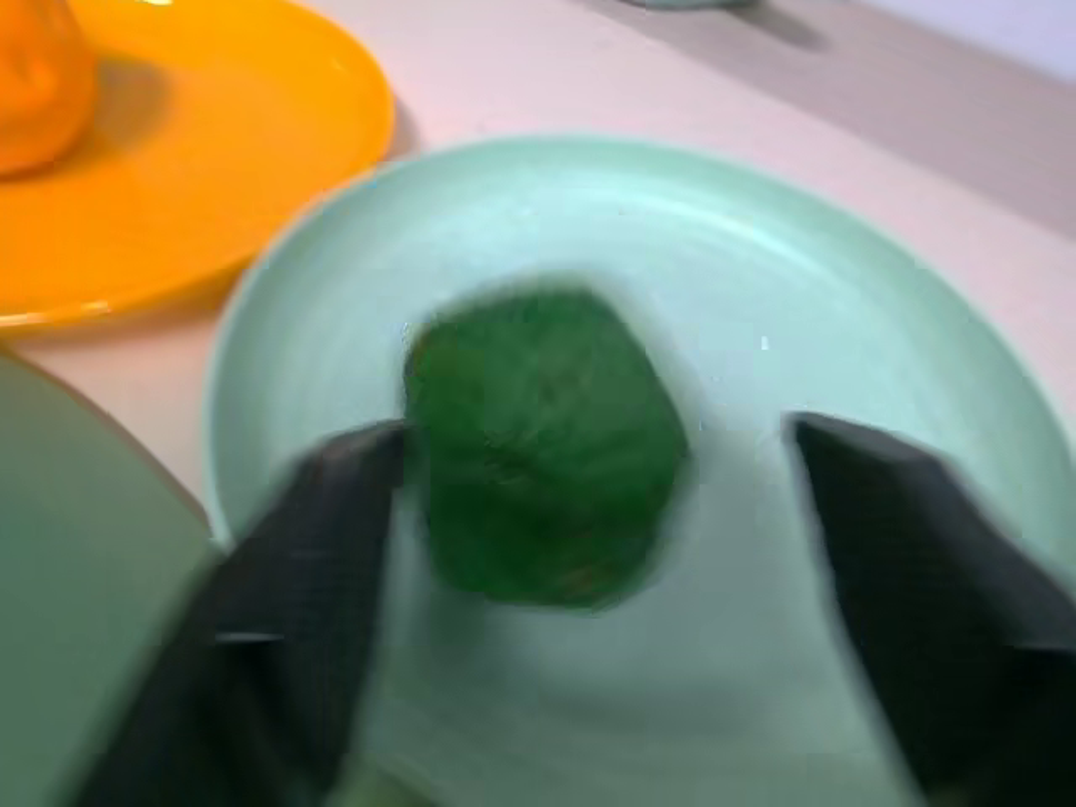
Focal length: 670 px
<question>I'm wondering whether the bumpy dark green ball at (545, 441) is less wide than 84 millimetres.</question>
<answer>Yes.</answer>
